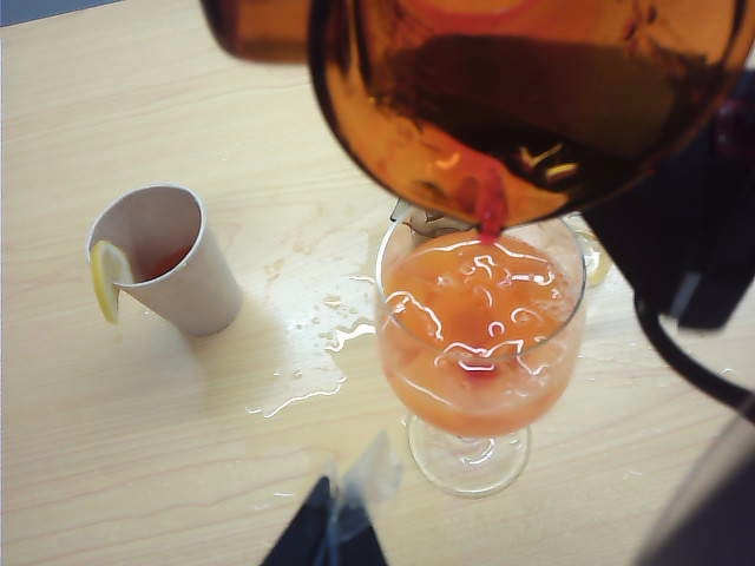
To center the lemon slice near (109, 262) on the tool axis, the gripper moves 5.9 inches to the left and 2.3 inches down.
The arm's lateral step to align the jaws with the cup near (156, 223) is 5.9 inches to the left.
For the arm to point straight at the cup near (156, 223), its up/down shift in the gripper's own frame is 2.4 inches down.
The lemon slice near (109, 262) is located 10.3 inches from the end effector's fingertips.
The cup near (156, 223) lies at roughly 14.4 inches from the camera.
